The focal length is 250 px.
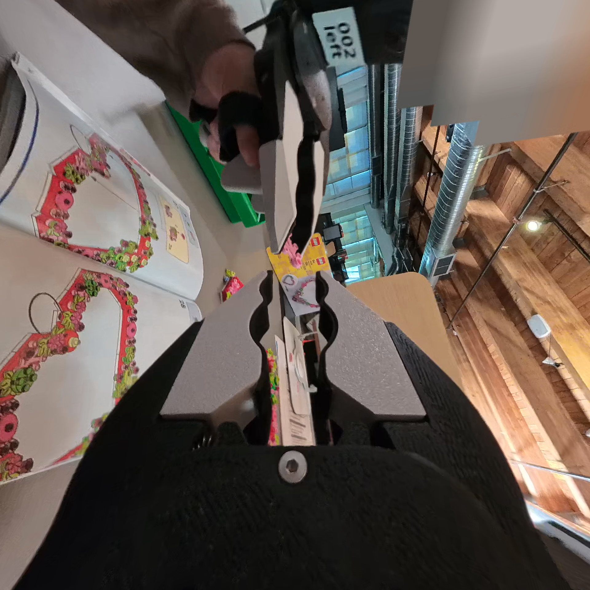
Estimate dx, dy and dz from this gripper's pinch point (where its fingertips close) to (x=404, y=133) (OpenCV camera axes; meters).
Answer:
(2.176, -3.197, 4.777)

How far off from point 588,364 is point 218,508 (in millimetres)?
4072

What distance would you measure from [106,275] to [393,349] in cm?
19.5

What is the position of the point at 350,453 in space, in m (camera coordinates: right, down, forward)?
(0.012, 0.033, 0.052)

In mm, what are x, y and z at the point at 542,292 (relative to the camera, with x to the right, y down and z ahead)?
(3031, -36, 3035)

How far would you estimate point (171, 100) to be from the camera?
0.210 meters

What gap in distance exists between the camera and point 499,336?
402.1 cm

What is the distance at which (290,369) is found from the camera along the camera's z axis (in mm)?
555

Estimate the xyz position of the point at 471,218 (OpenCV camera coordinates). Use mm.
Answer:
(2730, -1184, 3821)

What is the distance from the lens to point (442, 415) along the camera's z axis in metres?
0.063

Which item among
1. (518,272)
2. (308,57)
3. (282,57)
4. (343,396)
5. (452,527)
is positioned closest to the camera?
(452,527)

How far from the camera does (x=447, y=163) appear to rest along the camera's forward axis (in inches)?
124.60

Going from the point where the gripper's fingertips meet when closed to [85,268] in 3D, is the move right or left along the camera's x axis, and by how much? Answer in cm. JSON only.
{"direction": "left", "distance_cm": 13.8}

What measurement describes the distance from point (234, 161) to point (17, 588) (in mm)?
194

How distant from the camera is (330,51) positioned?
185 mm

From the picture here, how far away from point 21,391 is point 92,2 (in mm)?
238

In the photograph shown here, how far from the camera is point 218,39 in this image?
0.168 metres

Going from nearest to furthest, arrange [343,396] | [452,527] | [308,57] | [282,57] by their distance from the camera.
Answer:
[452,527] < [343,396] < [282,57] < [308,57]

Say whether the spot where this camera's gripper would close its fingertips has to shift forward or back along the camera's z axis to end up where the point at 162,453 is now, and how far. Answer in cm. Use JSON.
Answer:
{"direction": "back", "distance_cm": 9.7}

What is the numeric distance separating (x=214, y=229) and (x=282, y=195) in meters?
0.256

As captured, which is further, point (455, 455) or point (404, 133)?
point (404, 133)

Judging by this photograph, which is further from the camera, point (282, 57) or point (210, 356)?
point (282, 57)

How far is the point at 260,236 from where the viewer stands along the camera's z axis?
0.599 meters

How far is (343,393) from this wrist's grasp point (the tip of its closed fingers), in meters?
0.095

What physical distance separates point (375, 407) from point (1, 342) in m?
0.168

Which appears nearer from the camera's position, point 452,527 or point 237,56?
point 452,527

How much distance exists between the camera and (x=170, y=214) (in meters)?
0.255
